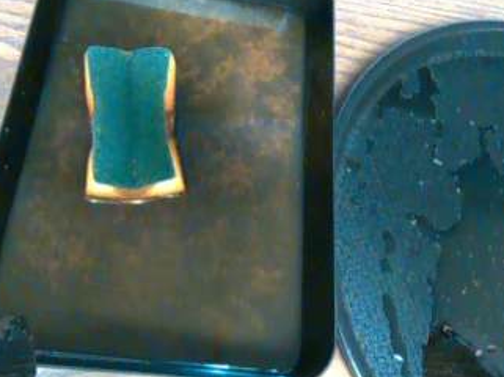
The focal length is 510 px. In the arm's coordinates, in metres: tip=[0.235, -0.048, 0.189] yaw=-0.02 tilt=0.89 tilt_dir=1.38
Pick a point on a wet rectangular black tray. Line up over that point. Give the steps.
Wet rectangular black tray: pixel (175, 286)
Where the gripper would land: (148, 371)
Gap right in the image ~ 0.012 m
Gap up in the image ~ 0.045 m
Image right, in the arm's axes = (cos(yaw), sin(yaw)) = (cos(-0.02), sin(-0.02)) = (1.000, -0.020)
Image up, in the arm's axes = (-sin(yaw), cos(yaw)) = (0.020, 1.000)
Move = gap right * image right + gap up * image up = 0.012 * (1.000, -0.020) + 0.045 * (0.020, 1.000) = (0.013, 0.045) m
Target = tip + move = (0.235, -0.048) + (0.013, 0.045) = (0.248, -0.003) m
Length of the move = sqrt(0.013**2 + 0.045**2) = 0.047 m
Already lined up (within 0.02 m)? 0.047 >= 0.02, so no
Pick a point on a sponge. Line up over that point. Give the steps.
Sponge: pixel (134, 164)
Where the gripper would land: (148, 371)
Gap right in the image ~ -0.017 m
Gap up in the image ~ 0.106 m
Image right, in the arm's axes = (cos(yaw), sin(yaw)) = (cos(-0.02), sin(-0.02)) = (1.000, -0.020)
Image up, in the arm's axes = (-sin(yaw), cos(yaw)) = (0.020, 1.000)
Move = gap right * image right + gap up * image up = -0.017 * (1.000, -0.020) + 0.106 * (0.020, 1.000) = (-0.015, 0.106) m
Target = tip + move = (0.235, -0.048) + (-0.015, 0.106) = (0.220, 0.058) m
Length of the move = sqrt((-0.015)**2 + 0.106**2) = 0.107 m
Already lined up (within 0.02 m)? 0.107 >= 0.02, so no
